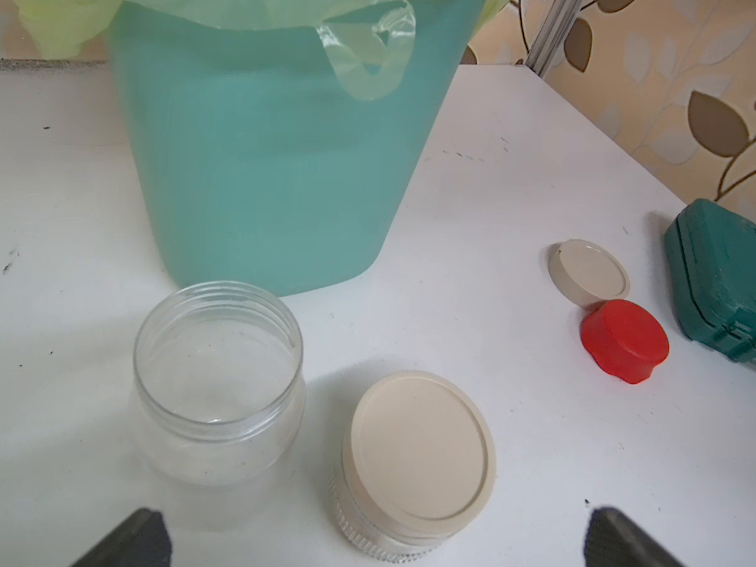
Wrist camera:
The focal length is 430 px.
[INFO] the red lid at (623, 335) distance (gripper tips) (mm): 349
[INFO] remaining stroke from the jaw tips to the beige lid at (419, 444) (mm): 100
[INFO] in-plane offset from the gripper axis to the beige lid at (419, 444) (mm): right: 22, down: 79
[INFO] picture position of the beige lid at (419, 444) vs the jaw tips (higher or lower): higher
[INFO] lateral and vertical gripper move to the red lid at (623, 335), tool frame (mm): right: 215, down: 114
